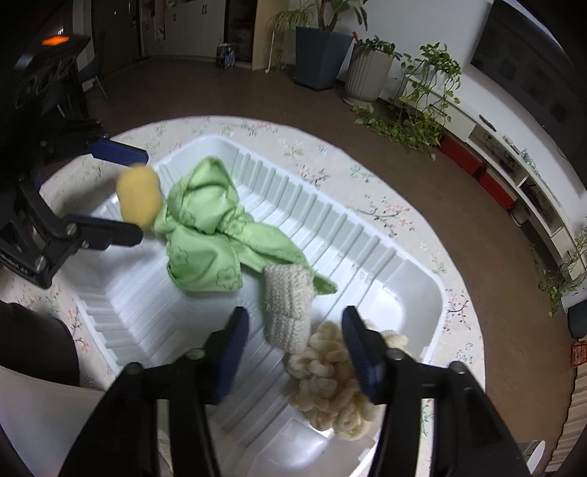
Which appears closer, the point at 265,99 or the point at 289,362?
the point at 289,362

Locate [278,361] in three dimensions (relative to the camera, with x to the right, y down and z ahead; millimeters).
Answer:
(-10, 70, 135)

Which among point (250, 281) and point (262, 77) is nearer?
point (250, 281)

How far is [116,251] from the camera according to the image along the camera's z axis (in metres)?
0.151

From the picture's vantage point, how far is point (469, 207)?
3.215 ft

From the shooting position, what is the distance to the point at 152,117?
3.549ft

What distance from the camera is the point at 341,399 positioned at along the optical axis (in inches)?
3.95

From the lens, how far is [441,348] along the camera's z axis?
150mm

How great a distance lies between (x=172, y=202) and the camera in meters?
0.126

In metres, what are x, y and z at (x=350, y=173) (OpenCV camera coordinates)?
(0.062, -0.091, 0.233)

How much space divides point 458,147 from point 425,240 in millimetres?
1515

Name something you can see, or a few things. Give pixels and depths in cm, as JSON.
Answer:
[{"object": "knitted sock", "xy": [288, 304], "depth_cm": 12.4}, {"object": "white tray", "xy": [414, 279], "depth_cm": 15.6}, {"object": "green cloth", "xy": [205, 235], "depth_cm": 13.0}]

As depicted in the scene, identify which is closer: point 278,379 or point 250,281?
point 278,379

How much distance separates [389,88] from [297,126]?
0.849m

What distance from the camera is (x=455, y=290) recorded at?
0.589 feet

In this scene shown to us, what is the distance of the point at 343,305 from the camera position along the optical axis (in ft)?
0.528

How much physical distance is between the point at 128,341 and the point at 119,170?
20.7 cm

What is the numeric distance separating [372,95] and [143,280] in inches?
65.81
